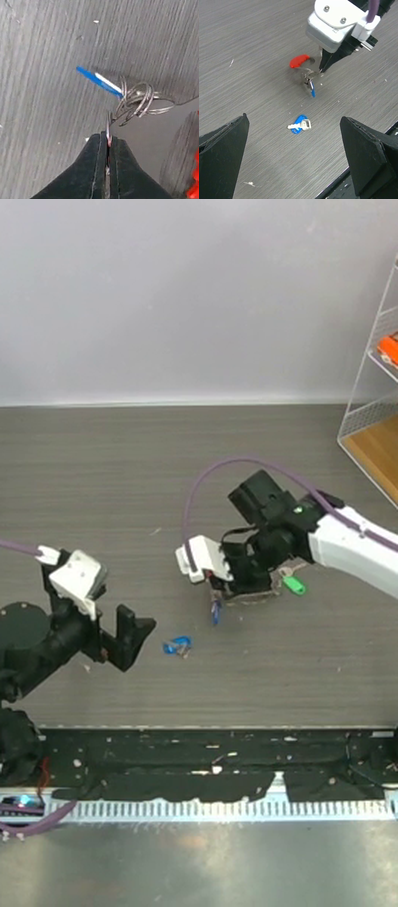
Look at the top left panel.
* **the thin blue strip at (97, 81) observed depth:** 23.4 centimetres
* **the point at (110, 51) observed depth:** 23.5 centimetres
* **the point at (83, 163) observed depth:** 11.1 centimetres
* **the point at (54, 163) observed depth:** 24.9 centimetres
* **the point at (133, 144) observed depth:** 23.0 centimetres
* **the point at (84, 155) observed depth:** 11.9 centimetres
